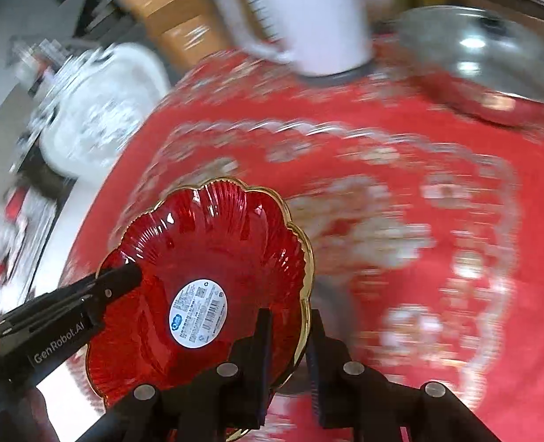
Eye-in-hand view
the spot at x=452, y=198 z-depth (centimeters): 23.0
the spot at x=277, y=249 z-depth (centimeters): 13.7
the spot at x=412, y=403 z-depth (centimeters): 5.7
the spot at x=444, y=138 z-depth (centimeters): 26.2
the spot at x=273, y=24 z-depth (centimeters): 32.9
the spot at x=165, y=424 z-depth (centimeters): 5.8
